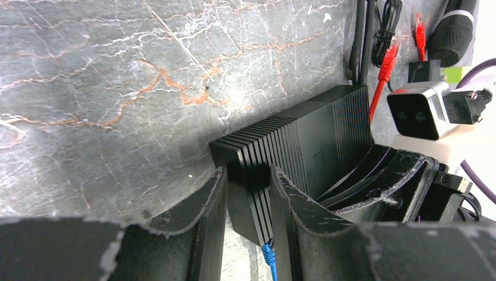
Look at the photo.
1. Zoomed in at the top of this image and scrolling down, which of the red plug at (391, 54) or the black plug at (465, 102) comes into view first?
the red plug
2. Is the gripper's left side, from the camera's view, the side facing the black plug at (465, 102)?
no
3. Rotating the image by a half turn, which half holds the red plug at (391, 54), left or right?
left
